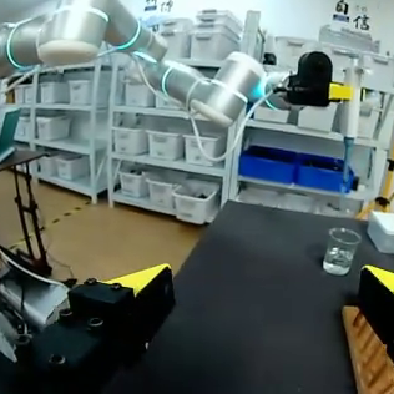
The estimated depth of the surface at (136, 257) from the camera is 1.81 m.
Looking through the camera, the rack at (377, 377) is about 0.20 m away.
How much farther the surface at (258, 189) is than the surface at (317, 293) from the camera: 1.79 m.
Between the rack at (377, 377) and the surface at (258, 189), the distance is 2.07 m.
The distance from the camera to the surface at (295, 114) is 1.72 m.
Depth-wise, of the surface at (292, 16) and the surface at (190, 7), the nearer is the surface at (292, 16).
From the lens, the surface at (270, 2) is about 1.92 m away.
